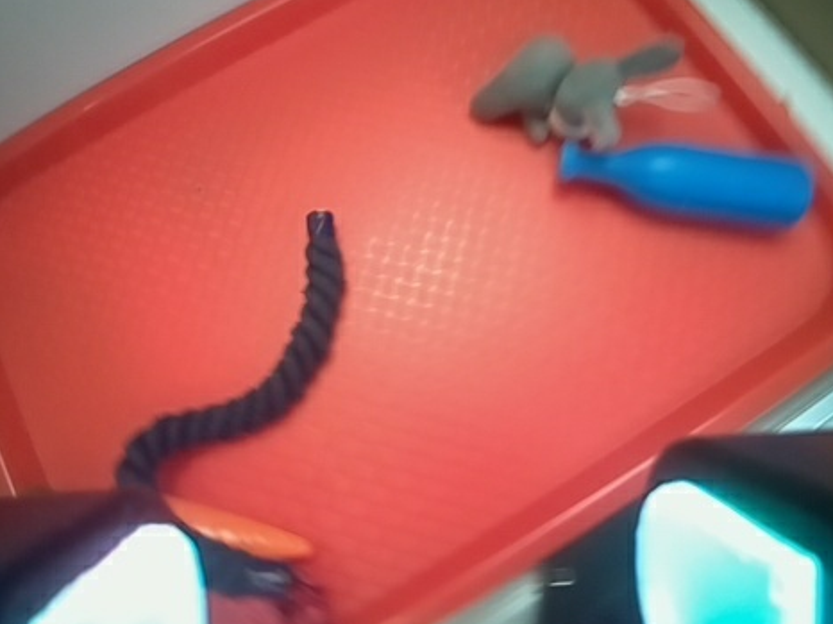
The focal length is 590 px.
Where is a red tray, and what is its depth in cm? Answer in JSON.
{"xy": [635, 369], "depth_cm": 25.9}
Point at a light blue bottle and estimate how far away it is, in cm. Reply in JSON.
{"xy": [699, 185], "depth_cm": 25.4}
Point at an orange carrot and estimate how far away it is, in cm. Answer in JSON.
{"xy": [242, 533], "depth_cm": 24.0}
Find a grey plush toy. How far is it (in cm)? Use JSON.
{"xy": [572, 88], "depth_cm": 25.4}
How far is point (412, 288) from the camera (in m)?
0.273
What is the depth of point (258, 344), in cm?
27.2
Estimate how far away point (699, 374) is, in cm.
25.7
